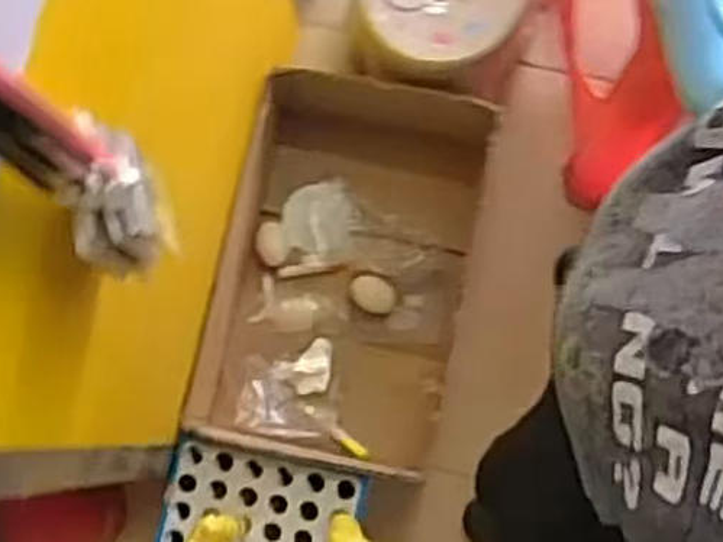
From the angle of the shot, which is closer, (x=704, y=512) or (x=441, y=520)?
(x=704, y=512)

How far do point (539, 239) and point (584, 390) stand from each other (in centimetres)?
103.2

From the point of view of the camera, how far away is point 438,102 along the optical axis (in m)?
1.31

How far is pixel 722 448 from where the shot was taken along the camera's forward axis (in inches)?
13.38

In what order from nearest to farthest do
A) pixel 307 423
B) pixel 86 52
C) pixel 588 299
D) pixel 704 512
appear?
pixel 704 512 < pixel 588 299 < pixel 86 52 < pixel 307 423

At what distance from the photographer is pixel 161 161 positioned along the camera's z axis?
134.7cm

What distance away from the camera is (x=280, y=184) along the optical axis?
4.820 feet

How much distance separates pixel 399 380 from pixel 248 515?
0.29 meters

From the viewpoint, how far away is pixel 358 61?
1354 mm

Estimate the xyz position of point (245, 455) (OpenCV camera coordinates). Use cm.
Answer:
(-14.7, 23.4, 129.0)

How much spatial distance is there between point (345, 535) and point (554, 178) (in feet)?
2.15

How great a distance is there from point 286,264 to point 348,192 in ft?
0.45

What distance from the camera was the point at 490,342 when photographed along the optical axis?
1.46 metres

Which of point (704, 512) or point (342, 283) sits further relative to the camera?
point (342, 283)

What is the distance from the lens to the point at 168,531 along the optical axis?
4.242ft

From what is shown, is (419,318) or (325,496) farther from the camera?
(419,318)

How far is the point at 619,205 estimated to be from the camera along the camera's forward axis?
19.05 inches

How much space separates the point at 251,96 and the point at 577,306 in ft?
3.13

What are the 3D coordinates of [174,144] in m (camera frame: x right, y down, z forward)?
(-0.248, -0.168, 1.349)

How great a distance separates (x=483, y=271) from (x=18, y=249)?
78.4 centimetres

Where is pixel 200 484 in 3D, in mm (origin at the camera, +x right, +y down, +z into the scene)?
(-204, 271, 1290)

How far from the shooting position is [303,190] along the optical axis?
1.46 m

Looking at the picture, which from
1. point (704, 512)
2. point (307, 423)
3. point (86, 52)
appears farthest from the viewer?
point (307, 423)
